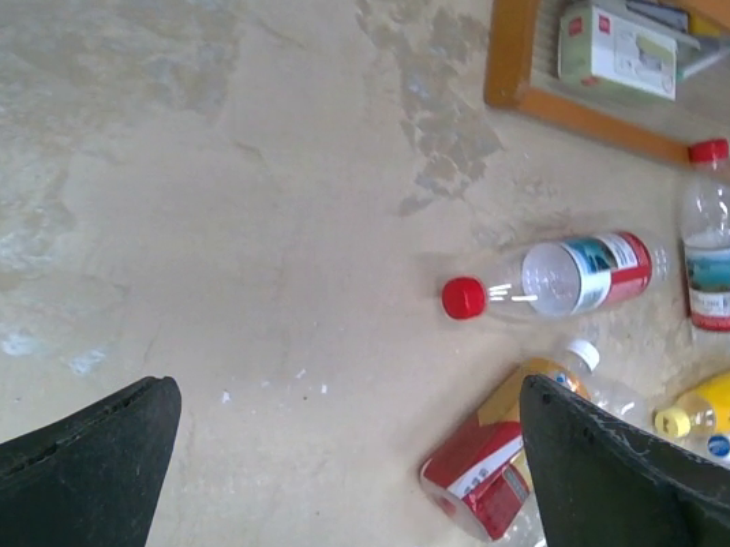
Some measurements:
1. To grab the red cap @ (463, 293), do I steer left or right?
Pretty sure it's right.
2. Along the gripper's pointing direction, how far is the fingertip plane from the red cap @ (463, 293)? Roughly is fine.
8 in more.
